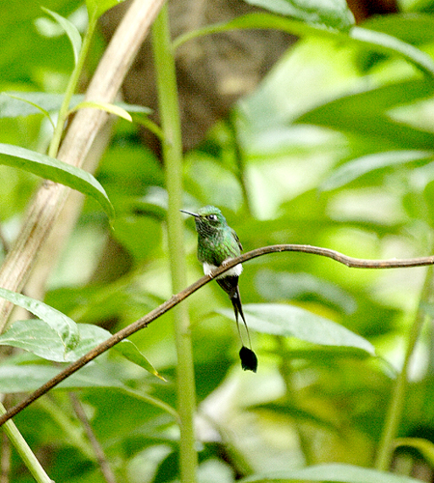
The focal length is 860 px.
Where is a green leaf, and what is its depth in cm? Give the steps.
Location: (300, 325)
Edge pixels: (219, 311), (373, 348)
Size in the image = sqrt((373 - 219)^2 + (348 - 311)^2) = 158 px
True size: about 12.0 cm
Depth = focal length * true size / size in the image = 860 * 12.0 / 158 = 65.3 cm
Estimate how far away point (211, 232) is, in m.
0.702
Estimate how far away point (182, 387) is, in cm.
67.6
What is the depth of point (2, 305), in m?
0.534
